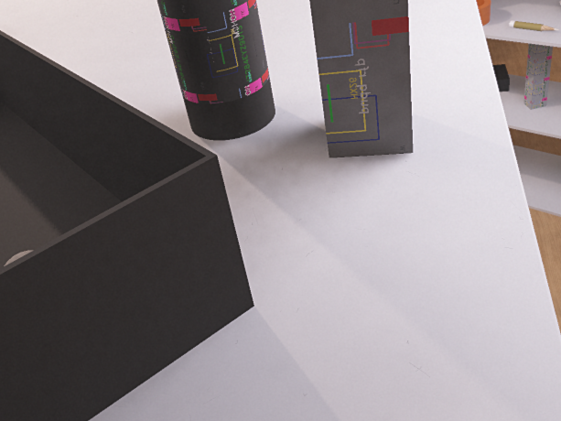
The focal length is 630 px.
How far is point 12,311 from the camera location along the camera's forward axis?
1.000ft

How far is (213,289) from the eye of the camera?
1.280 feet

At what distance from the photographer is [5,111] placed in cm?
73.7

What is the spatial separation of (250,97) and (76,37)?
0.455m

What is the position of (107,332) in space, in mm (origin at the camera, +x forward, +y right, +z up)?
(349, -97, -69)

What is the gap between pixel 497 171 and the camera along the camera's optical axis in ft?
1.640

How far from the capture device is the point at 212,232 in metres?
0.371

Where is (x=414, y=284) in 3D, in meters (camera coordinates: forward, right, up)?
(0.416, 0.087, -0.048)

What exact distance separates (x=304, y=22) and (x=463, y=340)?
553 millimetres

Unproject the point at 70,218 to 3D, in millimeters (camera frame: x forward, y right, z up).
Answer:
(533, -180, -7)

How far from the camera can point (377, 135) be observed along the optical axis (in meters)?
0.531

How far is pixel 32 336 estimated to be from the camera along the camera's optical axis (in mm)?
318

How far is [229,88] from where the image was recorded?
573 millimetres

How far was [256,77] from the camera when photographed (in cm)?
58.3
